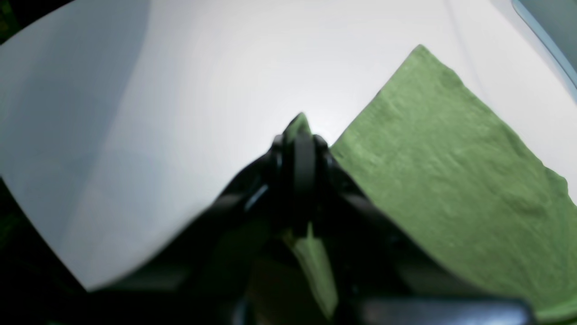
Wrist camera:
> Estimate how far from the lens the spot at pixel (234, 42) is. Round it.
0.25 m.
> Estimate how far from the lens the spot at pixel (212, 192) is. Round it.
0.19 m.
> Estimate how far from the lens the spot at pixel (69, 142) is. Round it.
0.18 m.
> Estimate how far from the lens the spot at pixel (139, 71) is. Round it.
0.21 m.
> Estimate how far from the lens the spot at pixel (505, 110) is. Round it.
0.33 m.
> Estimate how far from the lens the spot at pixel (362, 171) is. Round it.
0.24 m.
